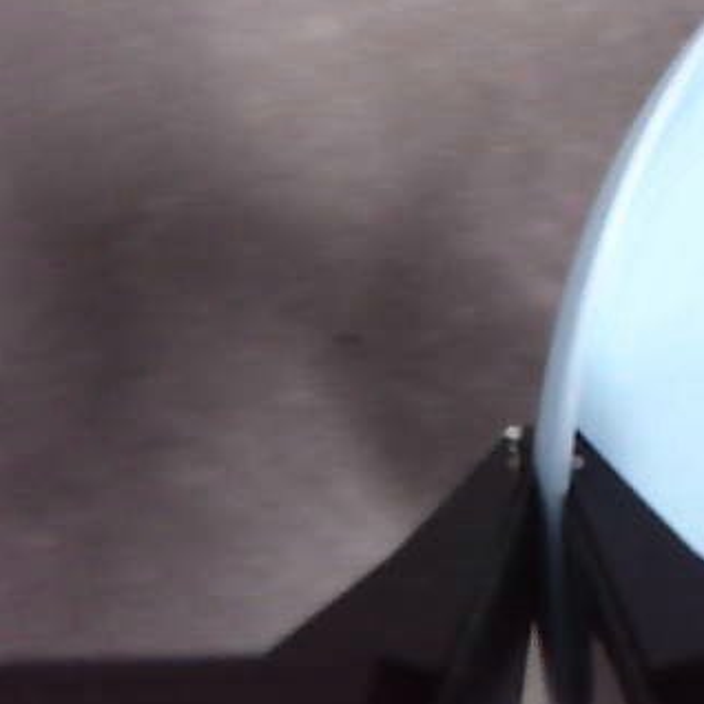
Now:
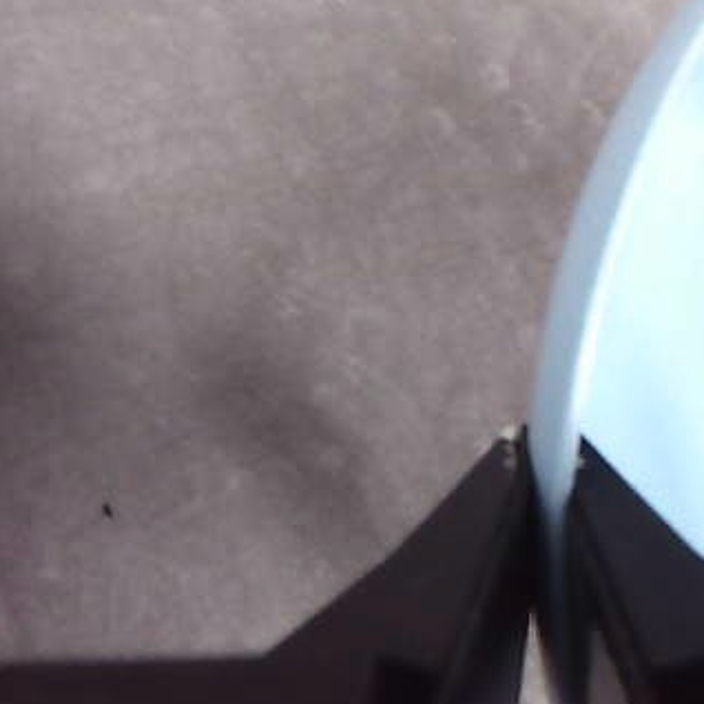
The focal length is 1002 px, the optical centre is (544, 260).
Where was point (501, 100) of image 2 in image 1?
out of view
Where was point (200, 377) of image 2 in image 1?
[424, 209]
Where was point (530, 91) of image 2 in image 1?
out of view
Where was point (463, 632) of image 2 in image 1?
on the gripper
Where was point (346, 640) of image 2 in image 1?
on the gripper
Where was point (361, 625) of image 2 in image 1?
on the gripper
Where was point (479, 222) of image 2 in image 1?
hidden
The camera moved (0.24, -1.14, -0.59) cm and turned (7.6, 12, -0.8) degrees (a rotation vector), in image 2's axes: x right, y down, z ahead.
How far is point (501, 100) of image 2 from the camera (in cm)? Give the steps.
Match in image 1: out of view, so can't triangulate
Depth ≈ 42.7 cm
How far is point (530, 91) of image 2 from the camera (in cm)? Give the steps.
Match in image 1: out of view, so can't triangulate
Depth ≈ 43.6 cm
